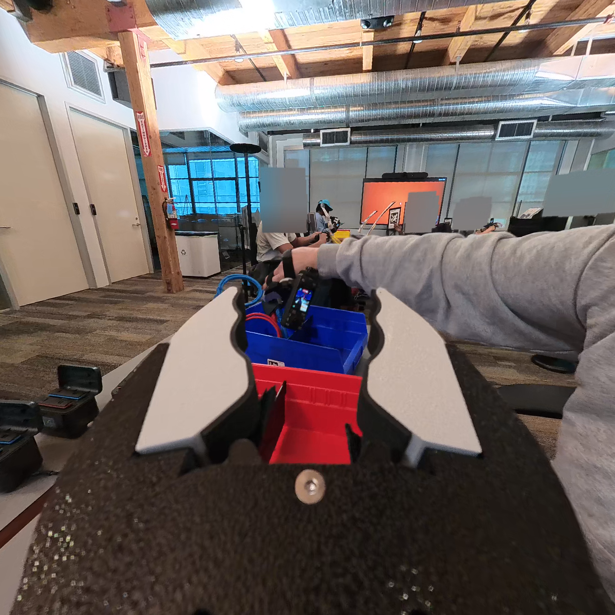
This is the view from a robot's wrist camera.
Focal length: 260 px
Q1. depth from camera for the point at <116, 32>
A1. Estimated at 274.1 cm.

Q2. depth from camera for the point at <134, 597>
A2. Estimated at 3.7 cm.

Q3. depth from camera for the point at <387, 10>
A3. Estimated at 204.4 cm.

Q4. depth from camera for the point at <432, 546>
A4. Estimated at 4.2 cm.

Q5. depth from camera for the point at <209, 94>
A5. Estimated at 420.4 cm.

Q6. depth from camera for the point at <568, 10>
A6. Estimated at 309.6 cm.

